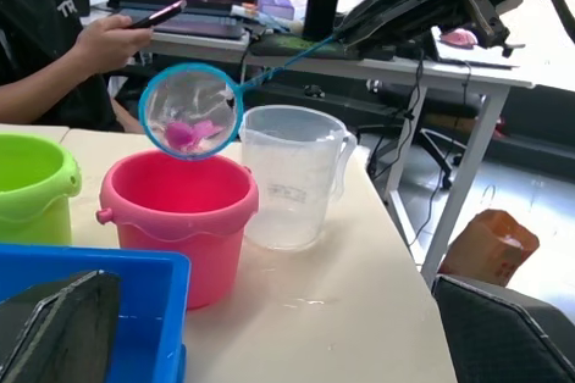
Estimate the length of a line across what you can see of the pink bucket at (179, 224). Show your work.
True size ≈ 10.0 cm
Opposite edges: (100, 198), (240, 244)
Apparent size = sqrt((240 - 100)^2 + (244 - 198)^2) = 147 px
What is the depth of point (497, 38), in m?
0.286
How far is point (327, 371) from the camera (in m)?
0.333
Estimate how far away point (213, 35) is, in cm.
107.1
